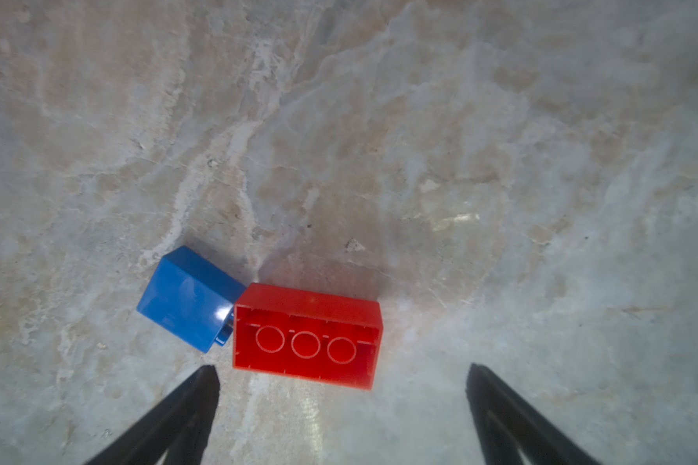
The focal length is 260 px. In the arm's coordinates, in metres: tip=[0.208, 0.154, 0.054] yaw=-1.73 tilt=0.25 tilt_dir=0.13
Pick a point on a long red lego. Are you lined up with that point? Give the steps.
Long red lego: pixel (304, 335)
Where the gripper would land: (344, 339)
Gap right in the picture: about -0.020 m
Gap up in the picture: about -0.002 m
Picture right, in the arm's axes = (cos(yaw), sin(yaw)) = (cos(-1.73), sin(-1.73)) = (-0.159, -0.987)
Picture up, in the arm's axes = (-sin(yaw), cos(yaw)) = (0.987, -0.159)
Move = gap right * picture right + gap up * picture up = -0.020 * (-0.159, -0.987) + (-0.002) * (0.987, -0.159) = (0.001, 0.020) m
Target = tip + move = (0.208, 0.154) + (0.001, 0.020) = (0.209, 0.174) m
Length of the move = sqrt(0.001^2 + 0.020^2) = 0.02002 m
Lined up (within 0.02 m)? 0.02002 >= 0.02, so no
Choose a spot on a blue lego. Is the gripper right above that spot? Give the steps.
Blue lego: pixel (188, 299)
Where the gripper would land: (344, 339)
Gap right in the picture: about -0.073 m
Gap up in the picture: about 0.013 m
Picture right, in the arm's axes = (cos(yaw), sin(yaw)) = (cos(-1.73), sin(-1.73)) = (-0.159, -0.987)
Picture up, in the arm's axes = (-sin(yaw), cos(yaw)) = (0.987, -0.159)
Move = gap right * picture right + gap up * picture up = -0.073 * (-0.159, -0.987) + 0.013 * (0.987, -0.159) = (0.024, 0.070) m
Target = tip + move = (0.208, 0.154) + (0.024, 0.070) = (0.232, 0.224) m
Length of the move = sqrt(0.024^2 + 0.070^2) = 0.074 m
Lined up (within 0.02 m)? 0.074 >= 0.02, so no
